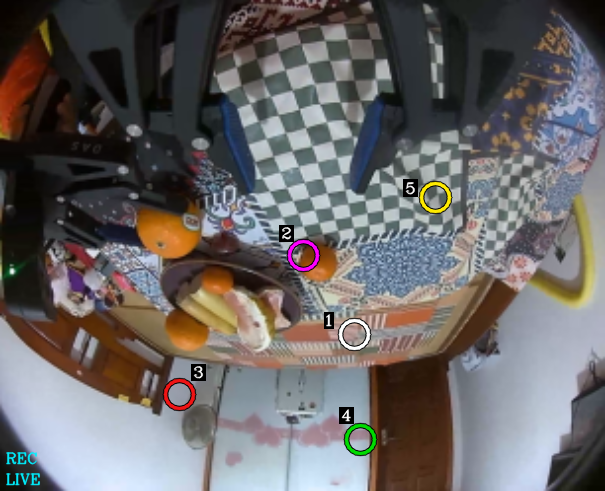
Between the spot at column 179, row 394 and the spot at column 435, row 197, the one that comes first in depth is the spot at column 435, row 197.
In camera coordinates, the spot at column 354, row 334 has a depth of 84.0cm.
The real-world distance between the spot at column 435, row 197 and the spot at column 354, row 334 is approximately 77.1cm.
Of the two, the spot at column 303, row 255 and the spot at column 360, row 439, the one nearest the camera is the spot at column 303, row 255.
